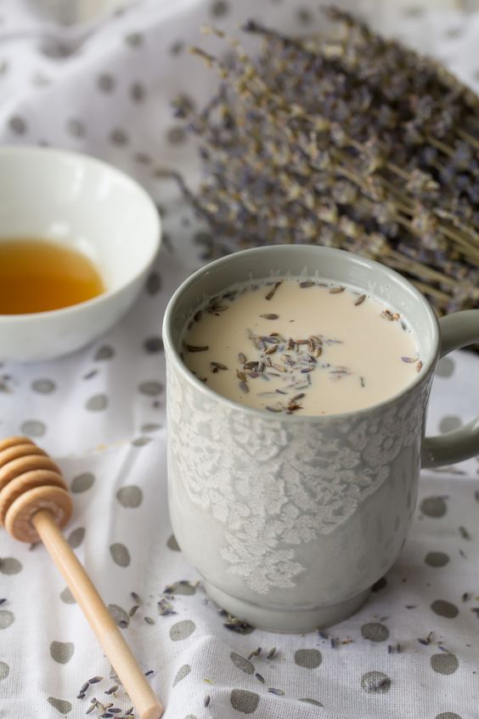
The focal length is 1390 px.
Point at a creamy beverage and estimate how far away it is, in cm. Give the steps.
Position in the image: (301, 347)
Edges: (183, 338), (418, 355)
Size in the image = sqrt((418 - 183)^2 + (355 - 338)^2) = 236 px
True size: about 7.5 cm
Distance = focal length * true size / size in the image = 1390 * 7.5 / 236 = 44.2 cm
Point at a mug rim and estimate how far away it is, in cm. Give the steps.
Position in the image: (323, 251)
Edges: (165, 322), (440, 340)
Size in the image = sqrt((440 - 165)^2 + (340 - 322)^2) = 276 px
True size: about 8.5 cm
Distance = focal length * true size / size in the image = 1390 * 8.5 / 276 = 42.8 cm
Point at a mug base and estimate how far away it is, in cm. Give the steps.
Position in the image: (286, 615)
Edges: (208, 595), (352, 614)
Size in the image = sqrt((352 - 208)^2 + (614 - 595)^2) = 145 px
True size: about 5.0 cm
Distance = focal length * true size / size in the image = 1390 * 5.0 / 145 = 47.9 cm
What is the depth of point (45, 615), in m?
0.484
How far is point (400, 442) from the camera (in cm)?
42.6
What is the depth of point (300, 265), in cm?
46.6
